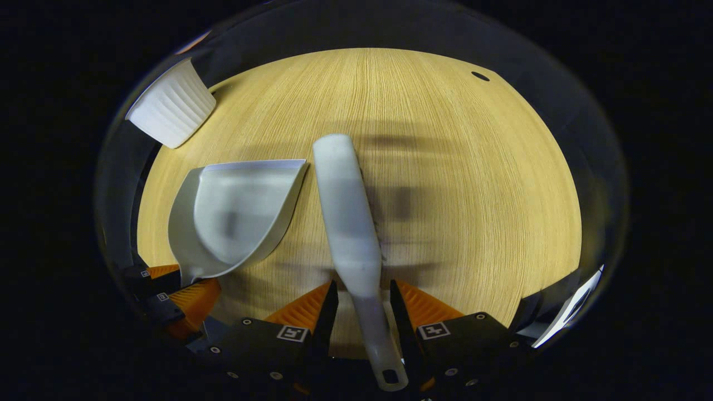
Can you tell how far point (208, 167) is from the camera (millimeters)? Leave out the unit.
191
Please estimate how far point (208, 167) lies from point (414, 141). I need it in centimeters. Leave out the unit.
29.2
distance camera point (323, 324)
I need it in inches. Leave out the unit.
3.4
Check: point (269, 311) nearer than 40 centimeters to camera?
Yes
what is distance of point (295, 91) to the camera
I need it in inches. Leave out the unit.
8.7
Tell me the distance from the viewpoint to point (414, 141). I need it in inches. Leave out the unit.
7.5
